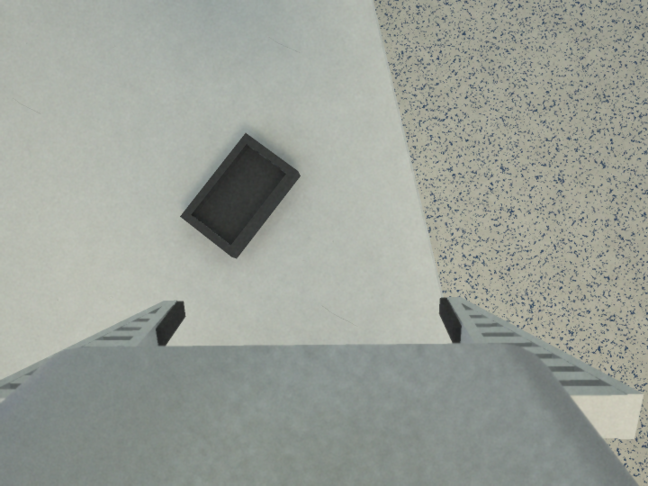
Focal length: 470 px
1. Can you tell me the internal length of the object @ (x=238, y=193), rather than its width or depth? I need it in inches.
about 2.8 in
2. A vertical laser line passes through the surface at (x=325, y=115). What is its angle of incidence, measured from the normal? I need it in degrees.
about 0°
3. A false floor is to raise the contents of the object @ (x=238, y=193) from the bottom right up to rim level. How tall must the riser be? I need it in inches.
about 0.3 in
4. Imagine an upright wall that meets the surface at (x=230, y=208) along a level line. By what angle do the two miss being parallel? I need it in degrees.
about 90°
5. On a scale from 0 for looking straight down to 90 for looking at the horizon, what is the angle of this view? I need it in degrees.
about 9°
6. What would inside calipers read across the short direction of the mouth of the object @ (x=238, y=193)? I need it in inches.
about 1.6 in
